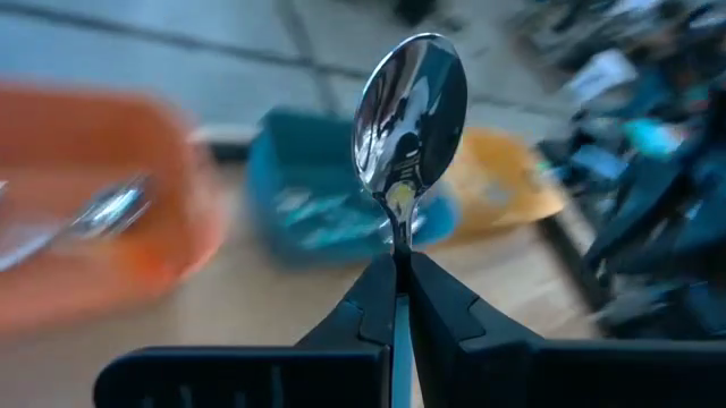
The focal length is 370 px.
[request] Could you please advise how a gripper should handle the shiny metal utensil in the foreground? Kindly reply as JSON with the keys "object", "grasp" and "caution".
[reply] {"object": "metal spoon", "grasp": "hold it firmly by the handle", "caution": "move gently so it does not twist or slip"}
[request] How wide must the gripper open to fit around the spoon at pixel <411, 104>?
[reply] 1.3 inches
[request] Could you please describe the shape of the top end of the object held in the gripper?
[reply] It is a rounded oval, like an egg.
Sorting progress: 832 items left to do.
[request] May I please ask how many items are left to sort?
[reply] 832 items
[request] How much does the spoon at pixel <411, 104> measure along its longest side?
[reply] 2.0 inches
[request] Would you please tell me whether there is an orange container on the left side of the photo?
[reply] Yes, there is.
